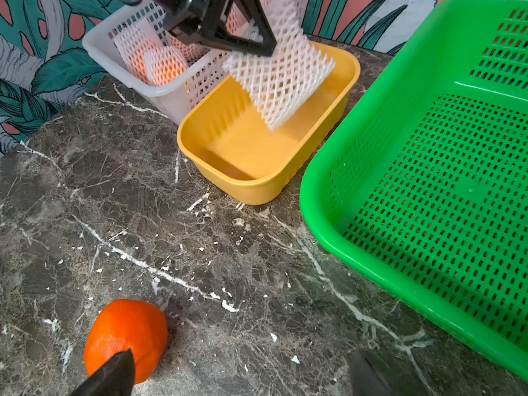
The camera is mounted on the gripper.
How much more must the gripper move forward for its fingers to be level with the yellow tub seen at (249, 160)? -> 30.1 centimetres
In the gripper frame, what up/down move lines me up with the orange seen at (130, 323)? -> 9.1 centimetres down
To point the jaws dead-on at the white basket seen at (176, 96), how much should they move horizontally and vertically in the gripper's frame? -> 8.9 centimetres to the left / 8.3 centimetres up
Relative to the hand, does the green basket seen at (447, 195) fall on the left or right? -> right
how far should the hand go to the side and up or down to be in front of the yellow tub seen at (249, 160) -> 1.1 centimetres to the right / 0.4 centimetres up
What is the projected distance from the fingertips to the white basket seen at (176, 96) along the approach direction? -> 30.5 centimetres
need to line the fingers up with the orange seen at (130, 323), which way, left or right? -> left
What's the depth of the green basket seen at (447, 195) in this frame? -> 28.5 centimetres
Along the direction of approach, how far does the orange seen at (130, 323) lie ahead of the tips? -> 10.0 centimetres
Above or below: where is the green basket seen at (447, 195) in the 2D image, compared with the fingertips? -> above
